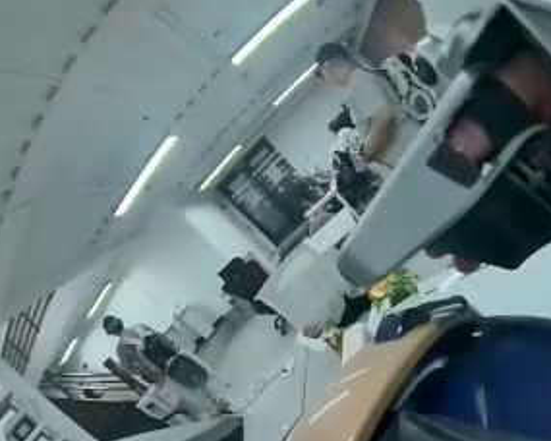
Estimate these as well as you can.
Input: Which one's nearer, point column 173, row 383 or point column 223, row 304?
Output: Point column 173, row 383
Input: Which one's nearer, point column 161, row 364 or point column 316, row 182?
Output: Point column 161, row 364
Input: Which one's nearer, point column 151, row 296 or point column 130, row 159?
Output: Point column 130, row 159
Input: the depth at point column 169, row 370?
Output: 281 centimeters
Input: Give an estimate of the distance between point column 223, row 304 and point column 316, row 182.
Output: 308 centimeters
Input: Give an estimate of the distance between point column 161, row 364 and point column 130, row 159.
Output: 249 centimeters
